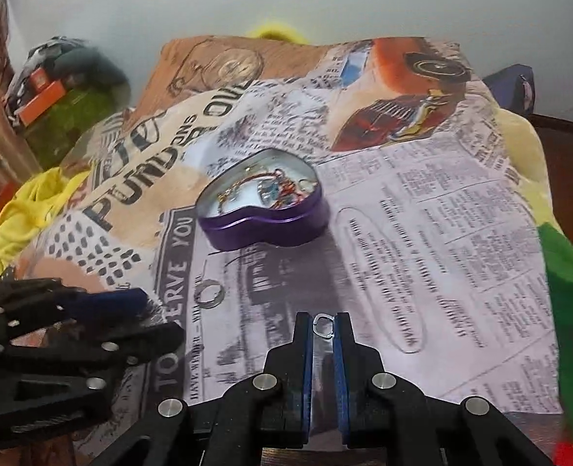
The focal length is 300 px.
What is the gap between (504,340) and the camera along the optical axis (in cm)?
12.5

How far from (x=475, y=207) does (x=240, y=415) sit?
0.221 meters

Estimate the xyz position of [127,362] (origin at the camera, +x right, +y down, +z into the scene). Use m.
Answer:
(-0.077, 0.059, 0.118)

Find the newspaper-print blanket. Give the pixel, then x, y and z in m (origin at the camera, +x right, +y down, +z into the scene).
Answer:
(448, 243), at (0.111, 0.006, 0.185)

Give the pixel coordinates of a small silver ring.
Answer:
(323, 322)

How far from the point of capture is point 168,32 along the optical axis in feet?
3.931

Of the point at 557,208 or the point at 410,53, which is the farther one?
the point at 557,208

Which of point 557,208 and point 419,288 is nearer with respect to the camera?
point 419,288

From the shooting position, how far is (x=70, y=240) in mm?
233

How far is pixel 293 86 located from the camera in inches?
14.69

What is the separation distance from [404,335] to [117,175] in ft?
1.087

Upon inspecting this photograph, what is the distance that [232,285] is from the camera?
0.658ft

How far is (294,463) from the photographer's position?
10.9 cm

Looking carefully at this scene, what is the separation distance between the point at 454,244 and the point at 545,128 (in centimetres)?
177.3

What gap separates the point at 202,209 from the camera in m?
0.233

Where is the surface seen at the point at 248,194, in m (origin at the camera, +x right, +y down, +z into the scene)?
(-0.031, -0.032, 0.244)

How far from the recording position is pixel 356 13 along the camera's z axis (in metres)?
1.034

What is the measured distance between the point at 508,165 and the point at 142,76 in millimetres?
1756

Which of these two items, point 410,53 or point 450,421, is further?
point 410,53
